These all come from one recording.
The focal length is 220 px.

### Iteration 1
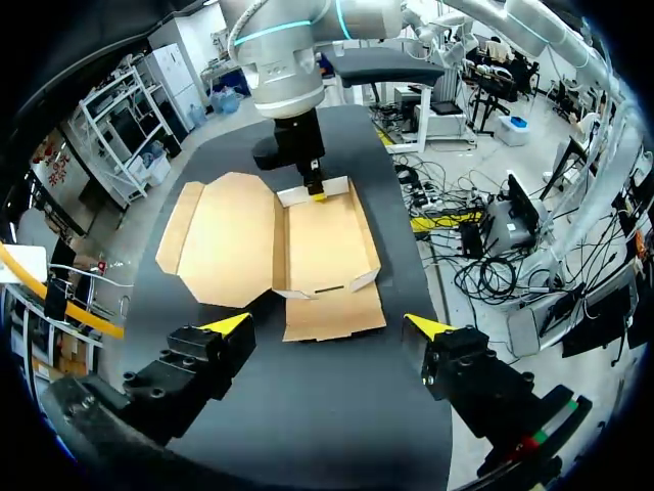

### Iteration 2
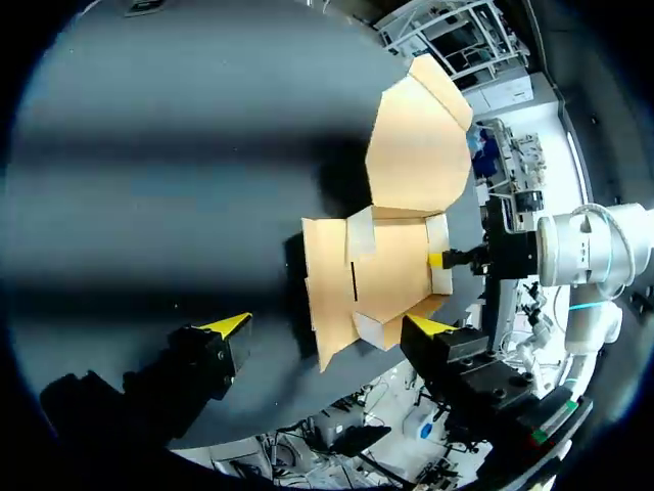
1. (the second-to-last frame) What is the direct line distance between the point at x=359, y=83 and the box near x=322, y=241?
118.7 centimeters
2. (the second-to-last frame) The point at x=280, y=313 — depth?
31.0 centimeters
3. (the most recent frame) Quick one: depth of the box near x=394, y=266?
28.1 centimeters
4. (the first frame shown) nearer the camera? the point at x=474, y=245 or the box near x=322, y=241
the box near x=322, y=241
